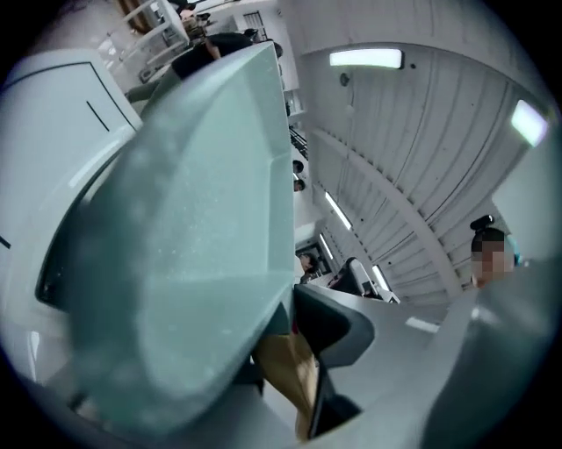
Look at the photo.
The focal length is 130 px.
what is distance of point [384, 231] to the camera
about 2.30 m
How far apart are point [306, 117] and point [304, 147] in real space, point to point?
about 1.97 m
Checking: how far is point [328, 245] from my camera right now?
about 5.04 m
Compare the depth of point [390, 129] and point [348, 197]. Which is farther?
point [348, 197]
